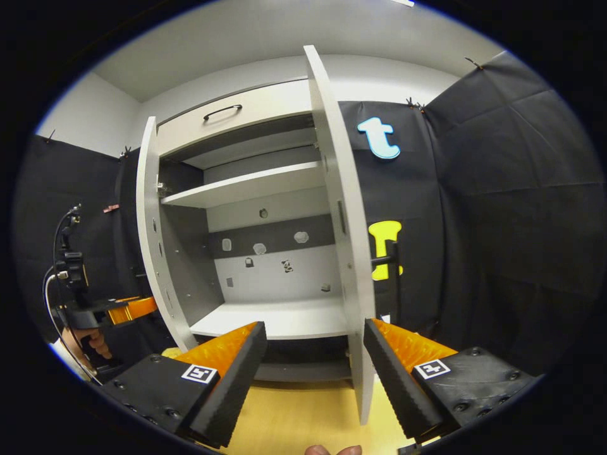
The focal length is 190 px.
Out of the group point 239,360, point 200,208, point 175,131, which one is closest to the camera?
point 239,360

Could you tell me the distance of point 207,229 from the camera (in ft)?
1.696

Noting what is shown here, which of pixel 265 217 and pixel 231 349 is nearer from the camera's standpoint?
pixel 231 349

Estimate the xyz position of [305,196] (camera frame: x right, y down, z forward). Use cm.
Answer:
(0.4, -9.4, 50.3)

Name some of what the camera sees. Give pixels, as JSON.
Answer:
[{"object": "handle", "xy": [223, 110]}, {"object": "shoe cabinet", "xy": [259, 189]}, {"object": "white bottom board", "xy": [278, 319]}]

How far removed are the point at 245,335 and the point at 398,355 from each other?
10.4cm

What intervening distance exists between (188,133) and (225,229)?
327mm

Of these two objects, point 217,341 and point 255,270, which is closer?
point 217,341

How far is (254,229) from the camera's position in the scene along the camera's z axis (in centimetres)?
51.2

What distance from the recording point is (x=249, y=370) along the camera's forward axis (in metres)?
0.079

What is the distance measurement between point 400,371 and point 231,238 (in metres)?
0.525

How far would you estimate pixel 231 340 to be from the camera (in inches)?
3.97

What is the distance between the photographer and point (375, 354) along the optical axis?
93 mm

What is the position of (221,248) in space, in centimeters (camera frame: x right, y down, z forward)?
(-23.8, 6.3, 51.7)

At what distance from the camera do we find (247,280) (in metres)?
0.519

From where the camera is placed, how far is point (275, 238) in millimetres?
512

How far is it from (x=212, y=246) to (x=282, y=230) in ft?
0.716

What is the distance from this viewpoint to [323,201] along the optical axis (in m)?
0.505
